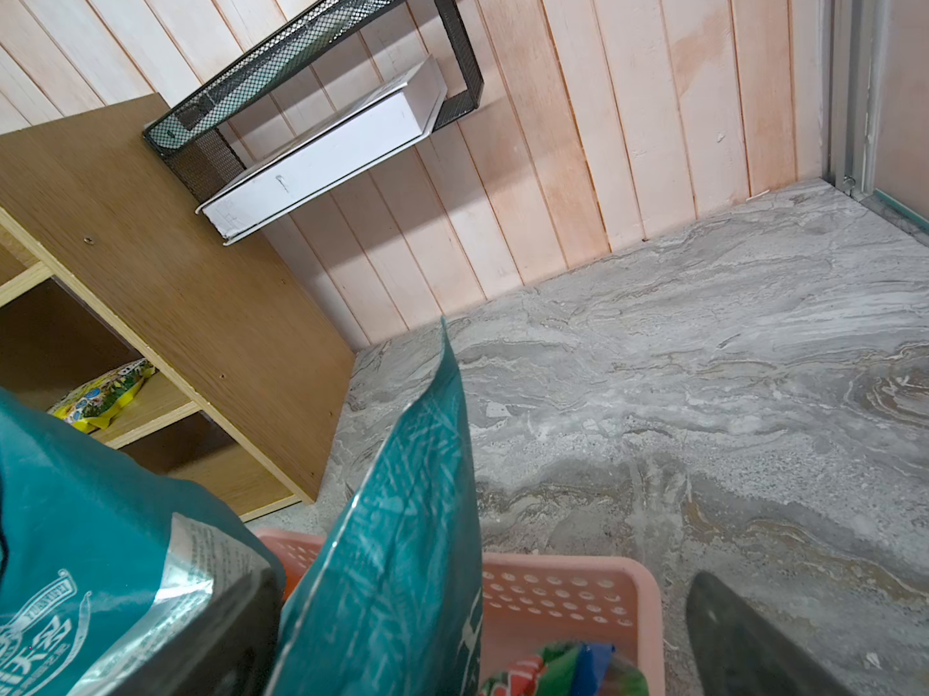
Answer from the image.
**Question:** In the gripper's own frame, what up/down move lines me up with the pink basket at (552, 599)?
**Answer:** Down: 167 mm

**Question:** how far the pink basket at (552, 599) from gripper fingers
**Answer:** Approx. 209 mm

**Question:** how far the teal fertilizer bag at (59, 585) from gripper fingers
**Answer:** Approx. 182 mm

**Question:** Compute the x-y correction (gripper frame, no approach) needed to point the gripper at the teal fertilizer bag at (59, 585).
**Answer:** Left: 164 mm, down: 64 mm

